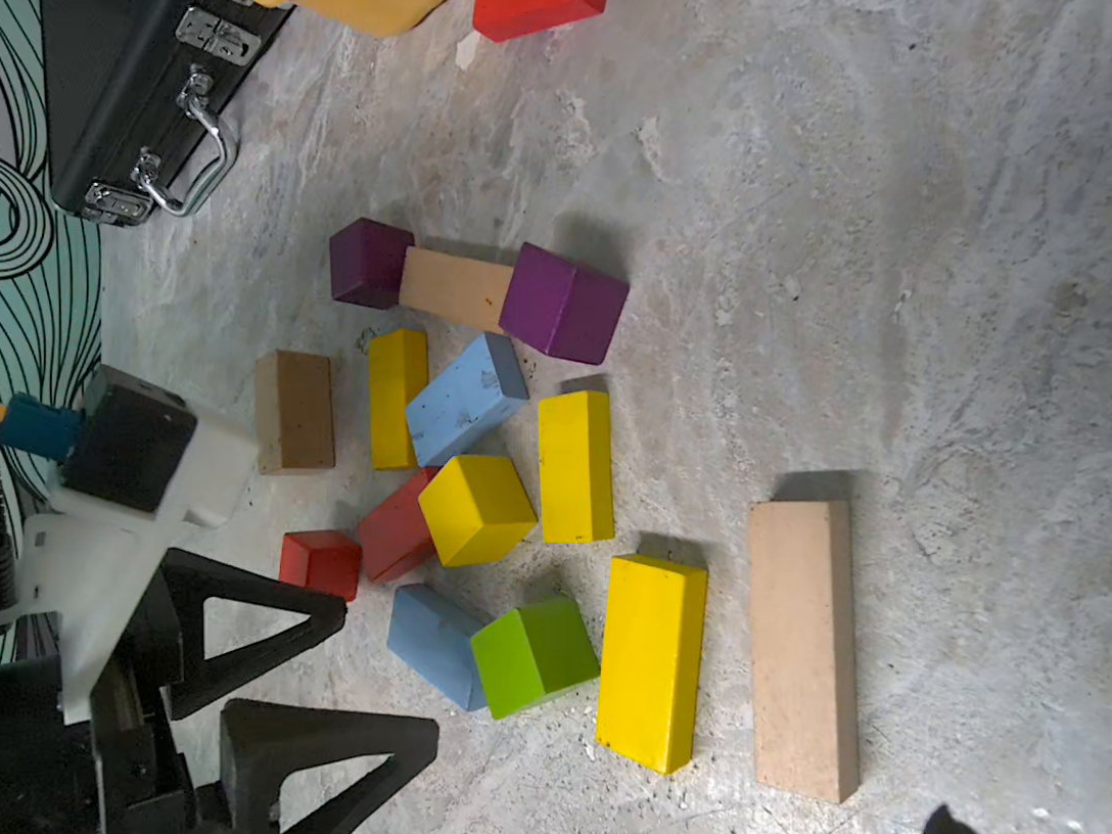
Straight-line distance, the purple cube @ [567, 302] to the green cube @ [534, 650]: 4.4 in.
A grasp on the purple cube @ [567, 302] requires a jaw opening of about 1.6 in.
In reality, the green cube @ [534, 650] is 1.6 in wide.
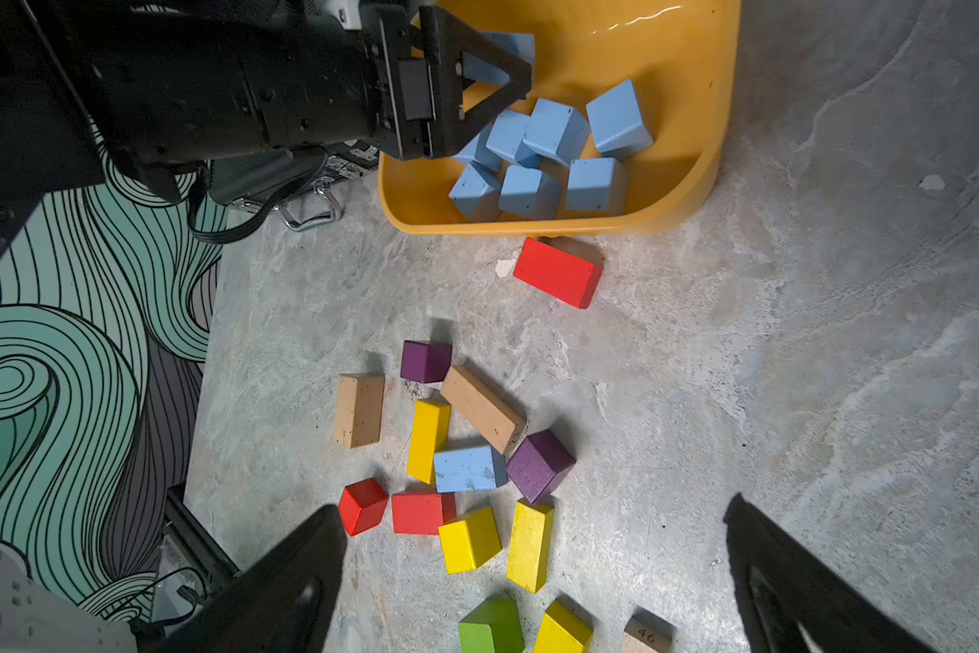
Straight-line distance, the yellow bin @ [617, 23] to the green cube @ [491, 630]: 15.6 in.
